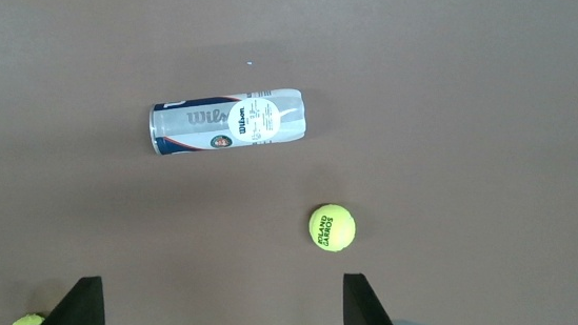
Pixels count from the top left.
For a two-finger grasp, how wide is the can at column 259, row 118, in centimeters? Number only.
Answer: 7
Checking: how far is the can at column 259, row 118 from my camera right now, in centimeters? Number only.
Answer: 55
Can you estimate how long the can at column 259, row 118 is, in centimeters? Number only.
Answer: 21
